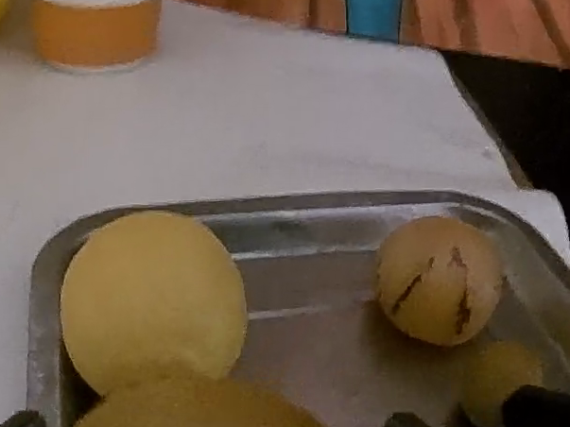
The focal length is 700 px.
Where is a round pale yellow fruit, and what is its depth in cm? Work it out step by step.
Position in the image: (152, 298)
Edges: (59, 317), (243, 284)
Size in pixels = sqrt((243 - 59)**2 + (317 - 284)**2) = 187 px
Physical size ~ 5.4 cm
Depth = focal length * physical size / size in pixels = 700 * 5.4 / 187 = 20.2 cm
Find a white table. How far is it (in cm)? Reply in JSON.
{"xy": [229, 127], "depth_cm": 36.4}
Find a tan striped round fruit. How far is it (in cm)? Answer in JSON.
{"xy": [439, 280], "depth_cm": 22.3}
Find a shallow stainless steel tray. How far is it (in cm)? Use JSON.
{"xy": [539, 249], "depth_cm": 27.0}
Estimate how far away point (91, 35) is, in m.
0.386
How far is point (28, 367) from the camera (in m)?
0.211
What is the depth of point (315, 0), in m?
0.733
